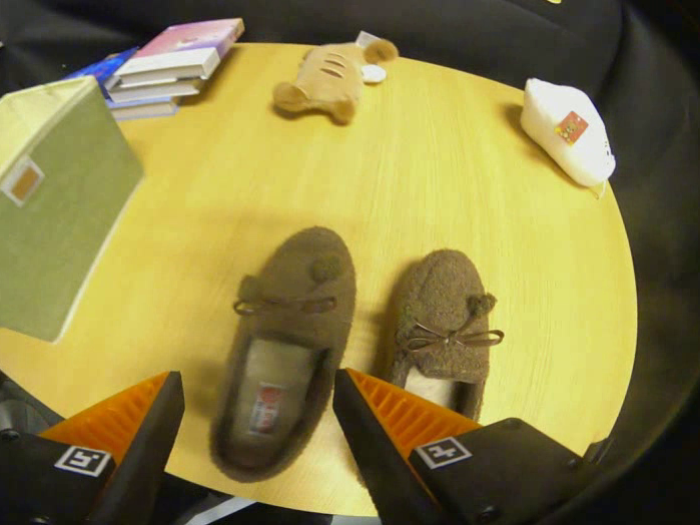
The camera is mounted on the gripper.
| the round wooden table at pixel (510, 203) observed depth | 37.2 cm |
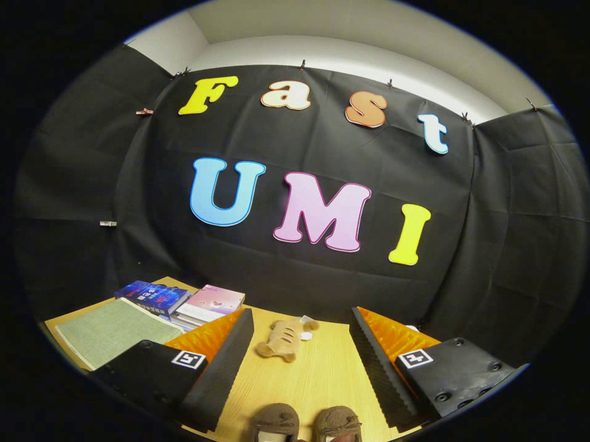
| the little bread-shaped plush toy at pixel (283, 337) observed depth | 47.2 cm |
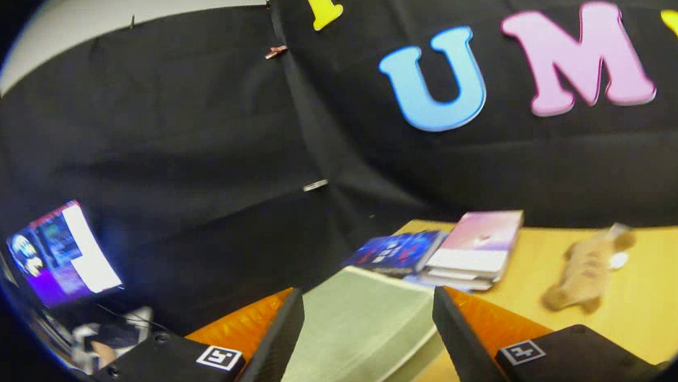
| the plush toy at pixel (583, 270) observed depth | 29.5 cm |
